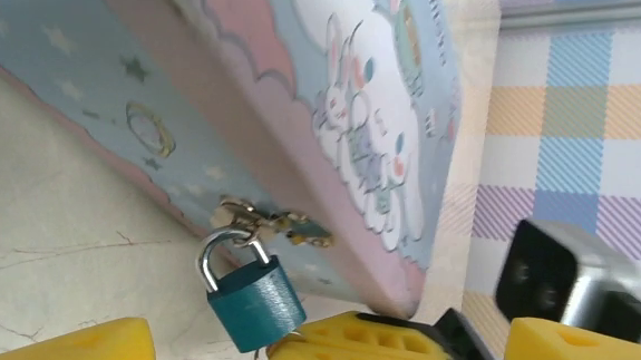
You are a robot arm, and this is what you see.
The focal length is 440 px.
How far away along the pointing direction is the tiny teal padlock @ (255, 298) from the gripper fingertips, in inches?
1.4
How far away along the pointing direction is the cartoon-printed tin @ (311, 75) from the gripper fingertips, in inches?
1.4
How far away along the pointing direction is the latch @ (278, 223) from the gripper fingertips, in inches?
1.6
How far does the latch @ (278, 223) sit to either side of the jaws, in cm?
left 1.5
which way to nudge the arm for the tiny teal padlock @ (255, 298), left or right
left
